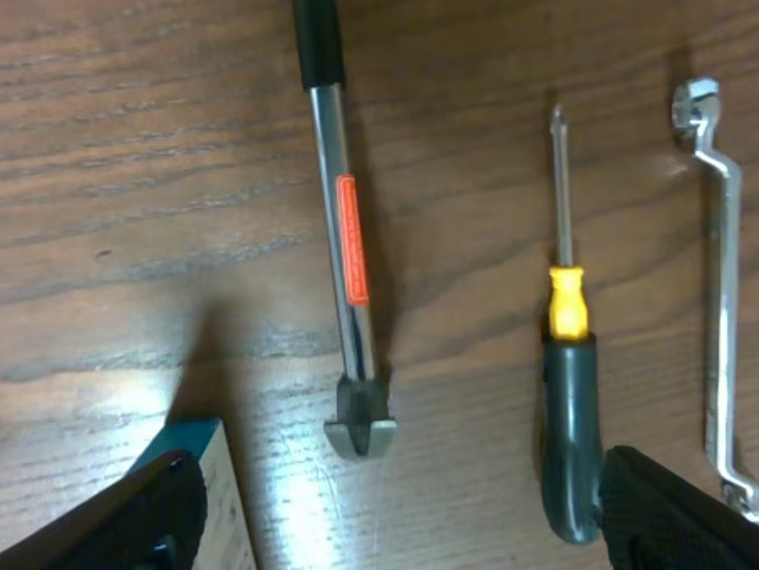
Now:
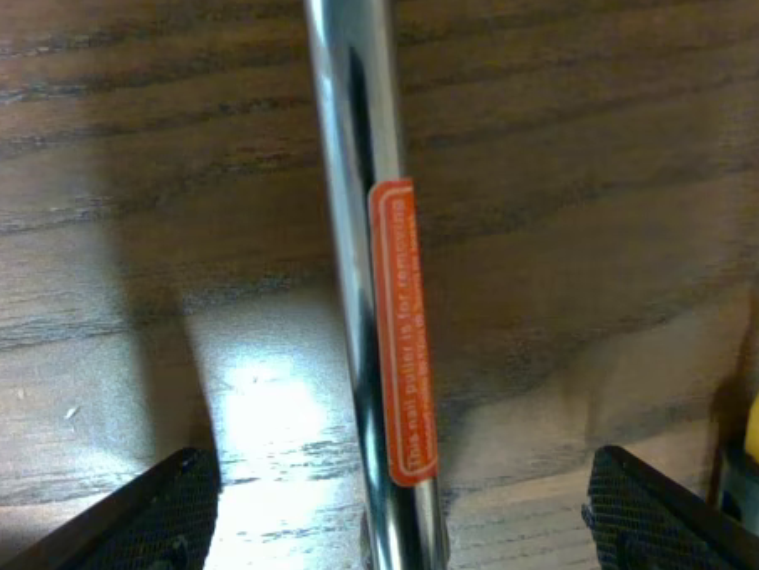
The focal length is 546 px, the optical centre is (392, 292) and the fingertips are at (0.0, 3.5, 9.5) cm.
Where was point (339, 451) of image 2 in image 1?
[325, 338]
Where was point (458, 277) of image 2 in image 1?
[387, 238]
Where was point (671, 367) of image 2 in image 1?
[506, 290]
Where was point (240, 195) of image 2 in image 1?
[280, 196]
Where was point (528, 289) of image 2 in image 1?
[423, 244]
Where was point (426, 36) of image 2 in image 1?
[366, 123]
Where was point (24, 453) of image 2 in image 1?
[160, 336]
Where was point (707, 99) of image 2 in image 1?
[501, 149]
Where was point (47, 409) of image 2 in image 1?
[175, 310]
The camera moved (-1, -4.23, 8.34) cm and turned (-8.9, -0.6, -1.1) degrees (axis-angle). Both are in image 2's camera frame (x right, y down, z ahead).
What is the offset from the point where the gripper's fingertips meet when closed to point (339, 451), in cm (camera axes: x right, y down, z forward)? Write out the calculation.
Same point in image 1: (325, 338)
Lens distortion: small
Without the rotation = (325, 338) rotated by (8.9, 0.6, 1.1) degrees = (331, 252)
Shift in y = 252 - 451 = -199 px
Pixels from centre = 252 - 292 = -40 px
Depth = (focal length * move down - pixels from centre * move ahead) / shift = (546 * (-4.23) - (-40) * 8.34) / (-199) = (-2309.58 - (-333.6)) / (-199) = -1975.98 / (-199) = 9.9 cm
Right of the camera = (x - centre x) * depth / focal length = (339 - 392) * 9.9 / 546 = -1.0 cm
Down from the camera = (y - centre y) * depth / focal length = (451 - 292) * 9.9 / 546 = 2.9 cm
From the fingertips = (right, down, depth) - fingertips = (-1.0, 2.9, 9.9) - (0.0, 3.5, 9.5) = (-1.0, -0.6, 0.4) cm
Between the fingers? maybe
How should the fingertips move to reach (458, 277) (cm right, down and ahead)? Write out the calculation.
Same point in image 1: (387, 238)
Lens distortion: small
Without the rotation = (387, 238) rotated by (8.9, 0.6, 1.1) degrees = (395, 150)
Shift in y = 150 - 277 = -127 px
Pixels from centre = 150 - 292 = -142 px
Depth = (focal length * move down - pixels from centre * move ahead) / shift = (546 * (-4.23) - (-142) * 8.34) / (-127) = (-2309.58 - (-1184.28)) / (-127) = -1125.3 / (-127) = 8.9 cm
Right of the camera = (x - centre x) * depth / focal length = (458 - 392) * 8.9 / 546 = 1.1 cm
Down from the camera = (y - centre y) * depth / focal length = (277 - 292) * 8.9 / 546 = -0.2 cm
From the fingertips = (right, down, depth) - fingertips = (1.1, -0.2, 8.9) - (0.0, 3.5, 9.5) = (1.1, -3.7, -0.6) cm
Between the fingers? no
